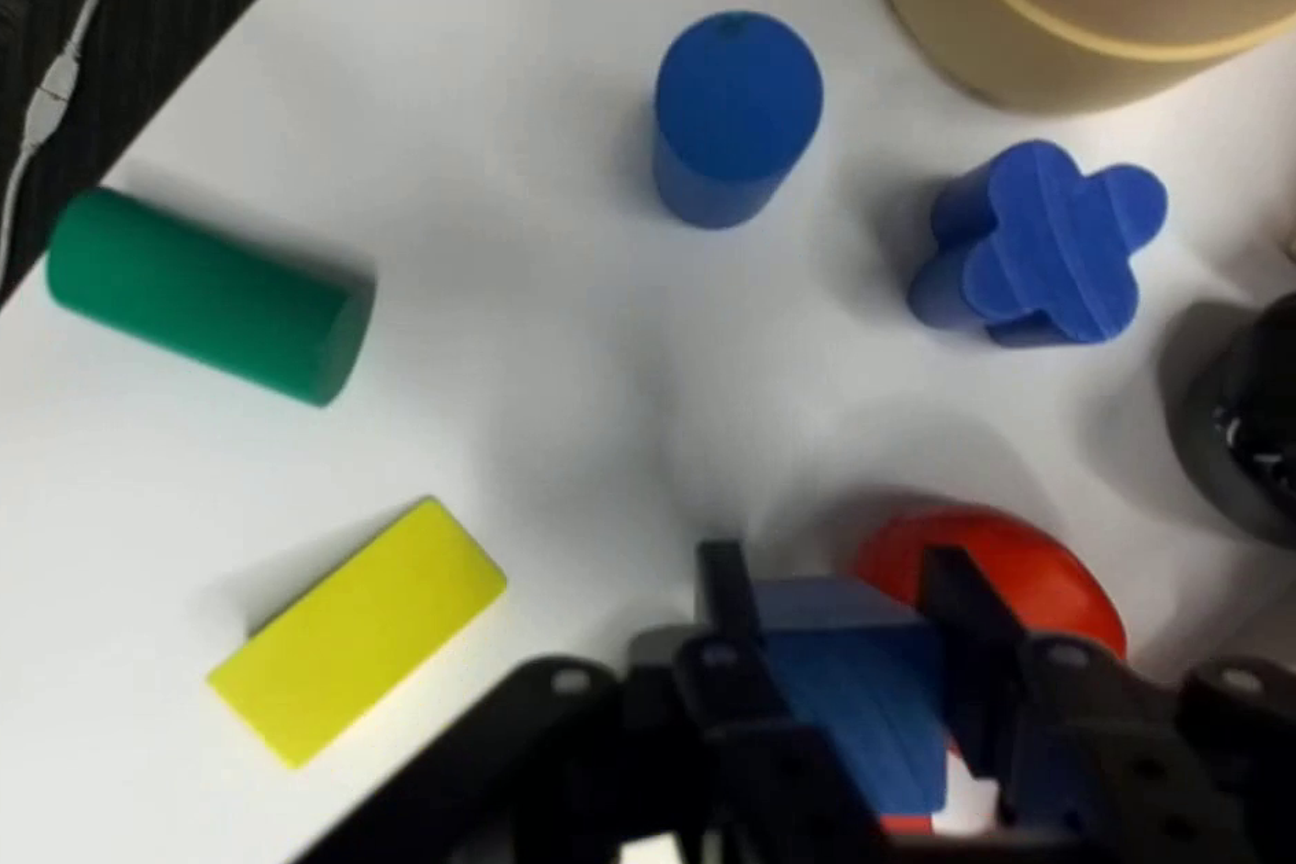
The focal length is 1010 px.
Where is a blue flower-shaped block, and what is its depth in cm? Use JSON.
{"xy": [1049, 249], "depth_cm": 19.9}
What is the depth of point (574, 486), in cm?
24.5
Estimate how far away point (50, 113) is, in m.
0.941
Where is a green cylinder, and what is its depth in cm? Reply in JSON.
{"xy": [205, 294], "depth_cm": 21.8}
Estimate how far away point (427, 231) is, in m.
0.236
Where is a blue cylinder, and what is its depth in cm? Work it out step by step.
Position in the image: (737, 116)
Opposite edges: (654, 120), (818, 120)
Apparent span = 818 - 654 = 164 px
Actual span ≈ 2.8 cm
Depth = focal length · actual span / apparent span = 1010 · 2.8 / 164 = 17.2 cm
